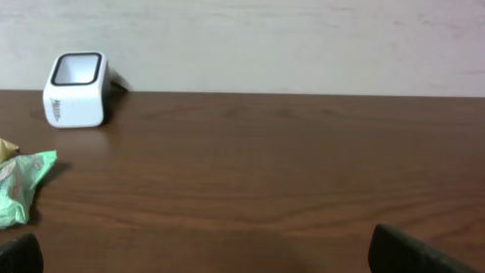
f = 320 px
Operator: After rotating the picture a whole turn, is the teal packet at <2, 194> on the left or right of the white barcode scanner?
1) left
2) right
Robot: 1) left
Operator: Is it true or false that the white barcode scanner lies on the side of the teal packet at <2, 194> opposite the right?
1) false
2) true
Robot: 1) false
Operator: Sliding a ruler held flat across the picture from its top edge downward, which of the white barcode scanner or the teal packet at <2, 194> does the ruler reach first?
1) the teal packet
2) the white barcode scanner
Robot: 2) the white barcode scanner
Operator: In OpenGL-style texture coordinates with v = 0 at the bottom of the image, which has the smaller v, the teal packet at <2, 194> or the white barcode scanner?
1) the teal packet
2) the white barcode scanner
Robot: 1) the teal packet
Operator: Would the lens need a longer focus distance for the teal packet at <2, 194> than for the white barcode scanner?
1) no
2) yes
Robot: 1) no
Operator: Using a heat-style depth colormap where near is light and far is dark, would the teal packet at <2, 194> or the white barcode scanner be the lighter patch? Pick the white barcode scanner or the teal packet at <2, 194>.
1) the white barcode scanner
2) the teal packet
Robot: 2) the teal packet
